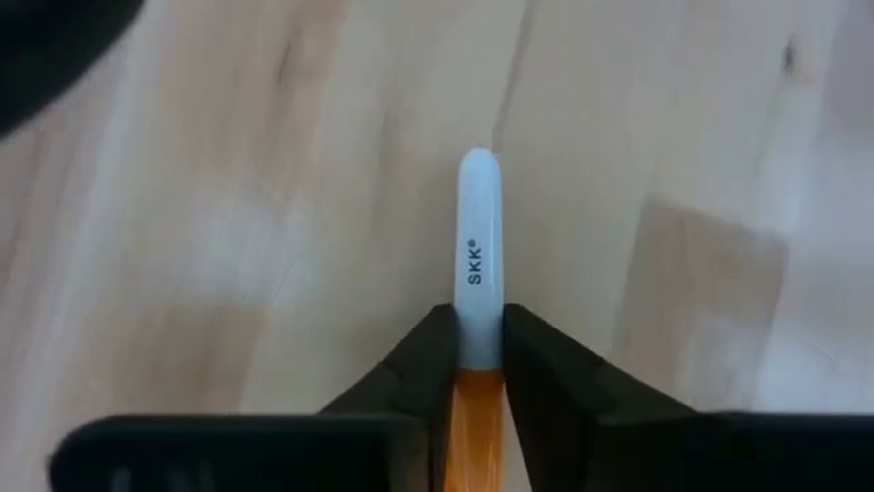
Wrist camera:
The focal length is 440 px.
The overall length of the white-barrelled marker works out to 0.05 meters.
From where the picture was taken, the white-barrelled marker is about 0.09 meters away.
